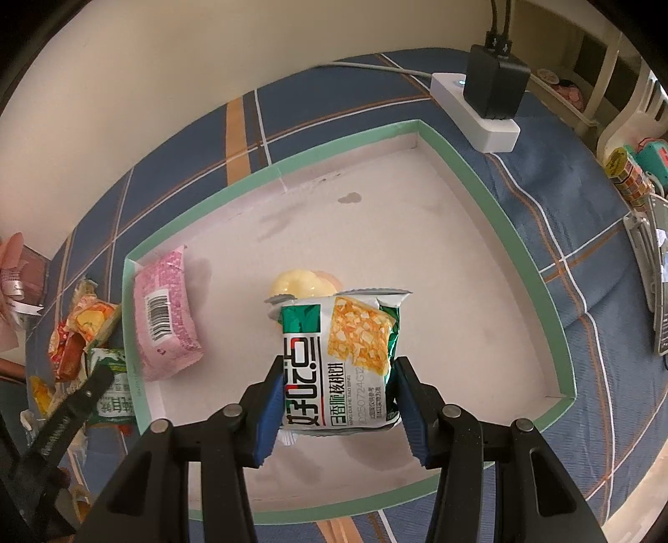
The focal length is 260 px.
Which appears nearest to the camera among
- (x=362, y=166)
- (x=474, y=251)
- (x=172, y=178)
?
(x=474, y=251)

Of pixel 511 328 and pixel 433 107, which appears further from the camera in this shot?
pixel 433 107

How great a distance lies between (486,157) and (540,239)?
8.8 cm

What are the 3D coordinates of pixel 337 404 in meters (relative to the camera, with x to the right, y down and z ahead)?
(0.000, 0.045, 0.098)

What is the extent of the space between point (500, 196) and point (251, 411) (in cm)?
21.6

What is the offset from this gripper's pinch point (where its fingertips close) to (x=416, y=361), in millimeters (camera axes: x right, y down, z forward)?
(45, 4, 13)

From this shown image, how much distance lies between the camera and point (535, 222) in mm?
152

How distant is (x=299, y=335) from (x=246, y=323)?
7.8 centimetres

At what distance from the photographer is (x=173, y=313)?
15.0 centimetres

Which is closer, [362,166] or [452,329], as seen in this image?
[452,329]

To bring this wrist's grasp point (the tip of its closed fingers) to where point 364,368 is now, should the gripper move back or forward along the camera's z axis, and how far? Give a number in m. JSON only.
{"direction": "back", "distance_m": 0.029}

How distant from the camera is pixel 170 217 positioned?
0.717 ft

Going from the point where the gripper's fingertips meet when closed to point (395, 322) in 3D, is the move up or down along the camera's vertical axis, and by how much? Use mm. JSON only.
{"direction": "up", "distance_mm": 24}

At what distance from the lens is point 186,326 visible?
0.500 ft

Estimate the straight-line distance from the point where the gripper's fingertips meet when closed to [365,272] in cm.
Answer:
6.3

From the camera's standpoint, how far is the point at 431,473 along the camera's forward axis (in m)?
0.121

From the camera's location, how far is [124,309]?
6.35 inches

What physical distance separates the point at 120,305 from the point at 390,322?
0.255m

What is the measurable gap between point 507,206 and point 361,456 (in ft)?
0.673

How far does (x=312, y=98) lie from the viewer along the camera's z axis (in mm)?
236

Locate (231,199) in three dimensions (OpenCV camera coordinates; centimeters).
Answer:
(-8.5, -7.5, 18.2)

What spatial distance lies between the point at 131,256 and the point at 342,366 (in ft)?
0.708

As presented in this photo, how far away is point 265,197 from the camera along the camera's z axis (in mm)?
192

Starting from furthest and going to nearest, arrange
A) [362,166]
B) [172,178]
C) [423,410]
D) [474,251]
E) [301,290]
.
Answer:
[172,178] → [362,166] → [474,251] → [301,290] → [423,410]

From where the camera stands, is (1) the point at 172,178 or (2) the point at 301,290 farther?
(1) the point at 172,178

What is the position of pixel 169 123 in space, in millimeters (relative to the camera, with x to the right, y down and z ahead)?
(-256, -258, 262)

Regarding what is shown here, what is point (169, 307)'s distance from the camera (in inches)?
5.90
